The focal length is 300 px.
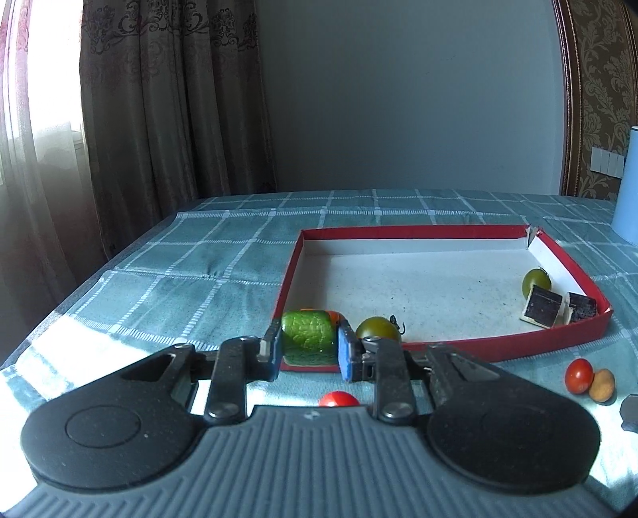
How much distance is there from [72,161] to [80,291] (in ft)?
1.55

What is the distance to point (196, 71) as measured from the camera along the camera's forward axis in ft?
2.60

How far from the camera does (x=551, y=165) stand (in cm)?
83.0

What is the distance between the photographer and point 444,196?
569 mm

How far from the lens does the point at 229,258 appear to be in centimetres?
38.3

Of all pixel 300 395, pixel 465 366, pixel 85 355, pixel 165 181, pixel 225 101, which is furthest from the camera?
pixel 225 101

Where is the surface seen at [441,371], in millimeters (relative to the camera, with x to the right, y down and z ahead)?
(38, 34, 76)

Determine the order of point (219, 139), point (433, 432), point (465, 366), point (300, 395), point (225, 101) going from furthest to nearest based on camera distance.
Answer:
point (225, 101) > point (219, 139) > point (300, 395) > point (465, 366) > point (433, 432)

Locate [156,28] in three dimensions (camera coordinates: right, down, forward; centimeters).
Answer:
(-43.9, -64.0, 57.4)

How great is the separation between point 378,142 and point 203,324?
1071mm

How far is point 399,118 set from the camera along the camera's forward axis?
1.05 meters

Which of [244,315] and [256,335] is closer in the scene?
[256,335]

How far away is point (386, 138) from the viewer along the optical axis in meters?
1.11

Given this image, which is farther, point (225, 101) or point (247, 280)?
point (225, 101)

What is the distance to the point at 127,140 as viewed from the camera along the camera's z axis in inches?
27.32

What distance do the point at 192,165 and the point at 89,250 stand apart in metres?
0.46

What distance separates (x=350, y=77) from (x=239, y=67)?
46.3 cm

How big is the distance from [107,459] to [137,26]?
99.1 centimetres

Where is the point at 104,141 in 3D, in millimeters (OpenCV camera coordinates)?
(-578, -313, 639)

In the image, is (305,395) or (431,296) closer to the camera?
(305,395)

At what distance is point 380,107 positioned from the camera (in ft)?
3.47

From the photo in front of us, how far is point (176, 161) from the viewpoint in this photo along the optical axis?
2.601ft

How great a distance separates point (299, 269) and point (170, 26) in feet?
2.89
